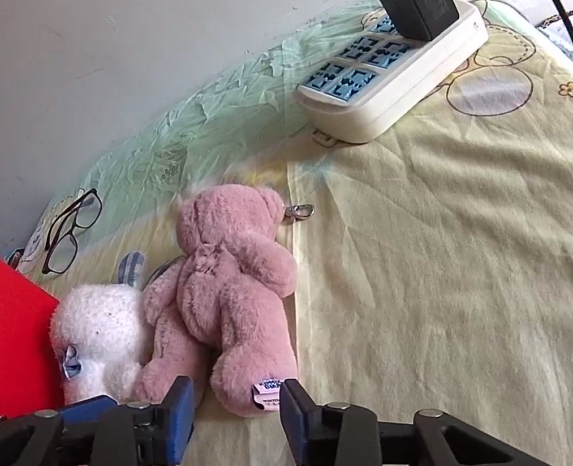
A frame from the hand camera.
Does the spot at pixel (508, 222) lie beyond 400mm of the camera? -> No
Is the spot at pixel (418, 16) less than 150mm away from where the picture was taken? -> No
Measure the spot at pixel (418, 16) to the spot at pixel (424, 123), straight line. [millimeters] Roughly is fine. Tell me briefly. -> About 80mm, straight-line.
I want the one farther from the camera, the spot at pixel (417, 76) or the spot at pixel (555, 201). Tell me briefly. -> The spot at pixel (417, 76) is further.
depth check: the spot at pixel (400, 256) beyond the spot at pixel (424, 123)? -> No
